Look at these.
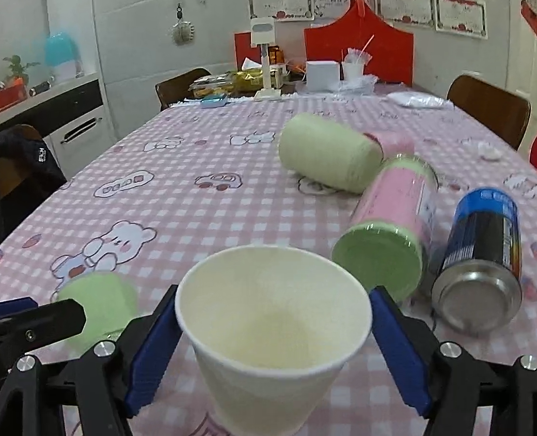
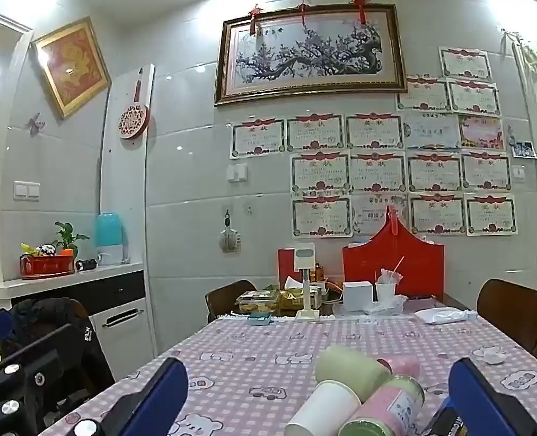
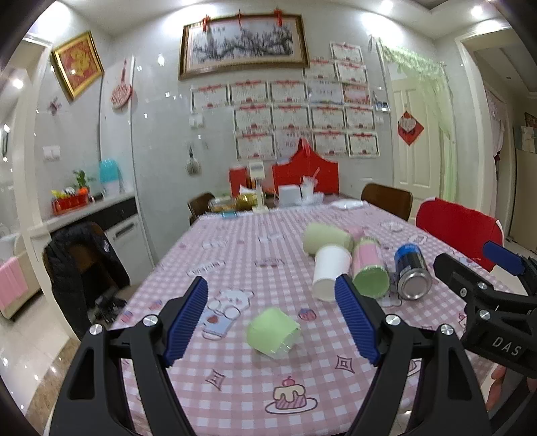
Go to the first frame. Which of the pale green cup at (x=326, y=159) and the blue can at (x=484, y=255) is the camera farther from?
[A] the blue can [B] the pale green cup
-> B
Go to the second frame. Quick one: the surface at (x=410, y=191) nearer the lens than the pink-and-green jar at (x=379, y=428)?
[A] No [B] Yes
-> A
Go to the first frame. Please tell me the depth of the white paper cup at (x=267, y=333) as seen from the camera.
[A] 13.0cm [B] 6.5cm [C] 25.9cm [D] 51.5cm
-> A
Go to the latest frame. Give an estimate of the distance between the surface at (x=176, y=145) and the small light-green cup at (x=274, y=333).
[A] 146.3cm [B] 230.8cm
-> A
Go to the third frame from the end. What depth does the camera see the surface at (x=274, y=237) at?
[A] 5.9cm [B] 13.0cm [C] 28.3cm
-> C
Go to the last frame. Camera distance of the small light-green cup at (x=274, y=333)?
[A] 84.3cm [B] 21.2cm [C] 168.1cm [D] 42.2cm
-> B
